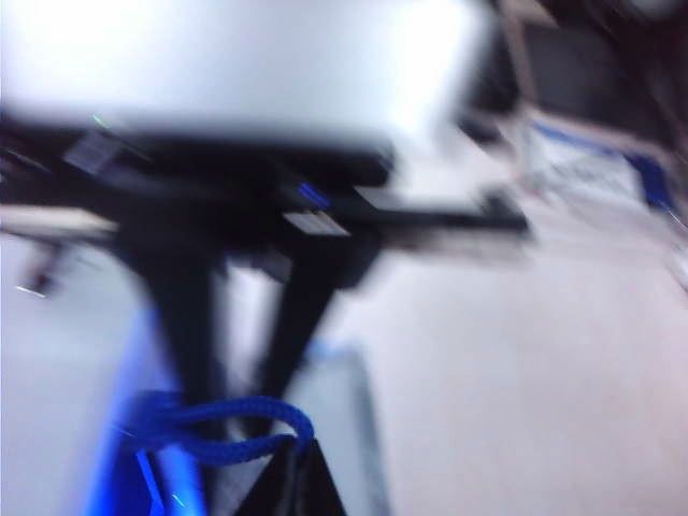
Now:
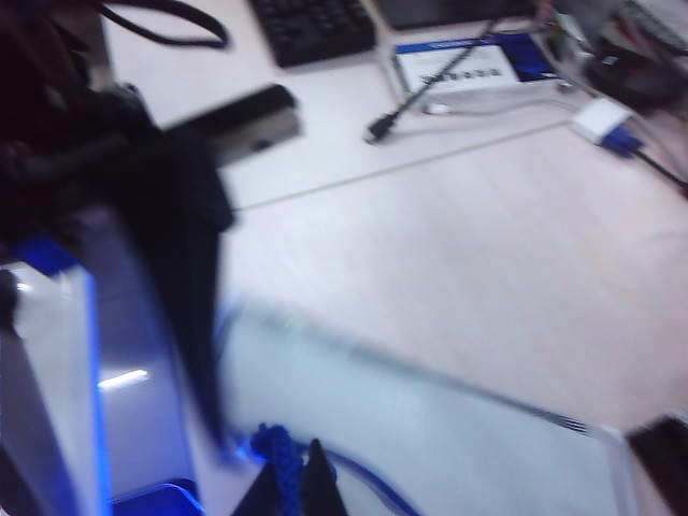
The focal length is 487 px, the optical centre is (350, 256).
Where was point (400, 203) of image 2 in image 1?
[488, 275]
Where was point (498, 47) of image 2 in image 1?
[627, 162]
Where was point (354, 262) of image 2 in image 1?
[427, 316]
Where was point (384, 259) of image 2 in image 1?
[457, 324]
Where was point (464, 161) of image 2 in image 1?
[561, 259]
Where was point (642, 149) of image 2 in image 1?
out of view
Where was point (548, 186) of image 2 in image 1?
[633, 316]
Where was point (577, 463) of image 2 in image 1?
out of view
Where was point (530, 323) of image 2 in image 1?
[578, 446]
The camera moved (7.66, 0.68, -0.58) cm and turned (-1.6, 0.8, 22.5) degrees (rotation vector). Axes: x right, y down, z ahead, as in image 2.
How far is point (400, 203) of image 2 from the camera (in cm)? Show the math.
In image 1: (488, 275)
Lens distortion: small
With the camera's turn undone = (488, 275) rotated by (1.6, -0.8, -22.5) degrees = (475, 209)
Shift in x = 475 - 400 = 75 px
Pixels from centre = 475 - 350 = 125 px
Depth = (focal length · move right - pixels from centre · move ahead) / shift = (487 · 7.66 - 125 · (-0.58)) / 75 = (3730.42 - (-72.5)) / 75 = 3802.92 / 75 = 50.7 cm
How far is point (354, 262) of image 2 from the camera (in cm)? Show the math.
In image 1: (427, 316)
Lens distortion: small
With the camera's turn undone = (427, 316) rotated by (1.6, -0.8, -22.5) degrees = (434, 270)
Shift in x = 434 - 354 = 80 px
Pixels from centre = 434 - 350 = 84 px
Depth = (focal length · move right - pixels from centre · move ahead) / shift = (487 · 7.66 - 84 · (-0.58)) / 80 = (3730.42 - (-48.72)) / 80 = 3779.14 / 80 = 47.2 cm
